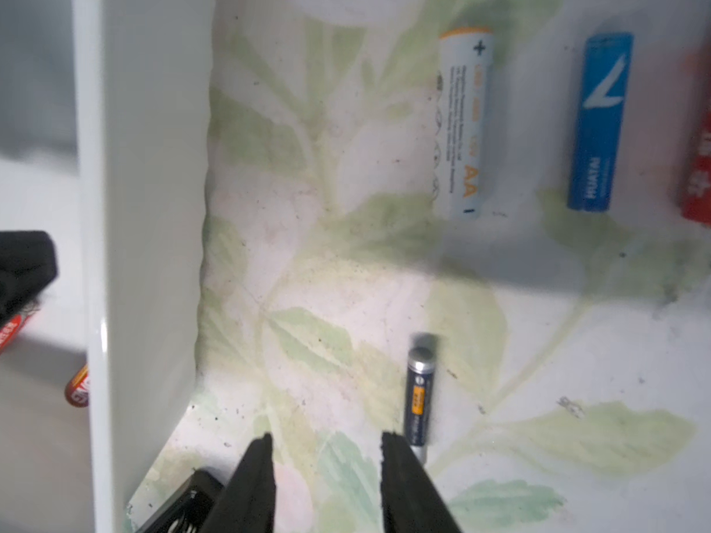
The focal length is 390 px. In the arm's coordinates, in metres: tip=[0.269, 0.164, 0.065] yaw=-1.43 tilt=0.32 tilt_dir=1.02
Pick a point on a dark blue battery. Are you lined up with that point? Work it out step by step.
Dark blue battery: pixel (418, 398)
Where the gripper would land: (354, 335)
Offset right in the image ≈ 0.025 m
Offset up in the image ≈ -0.016 m
Image right, in the arm's axes = (cos(yaw), sin(yaw)) = (cos(-1.43), sin(-1.43)) = (0.140, -0.990)
Image up, in the arm's axes = (-sin(yaw), cos(yaw)) = (0.990, 0.140)
Move = offset right × image right + offset up × image up = 0.025 × (0.140, -0.990) + (-0.016) × (0.990, 0.140) = (-0.012, -0.027) m
Target = tip + move = (0.269, 0.164) + (-0.012, -0.027) = (0.257, 0.137) m
Length of the move = √((-0.012)² + (-0.027)²) = 0.030 m
Lined up (within 0.02 m)? 0.030 ≥ 0.02, so no
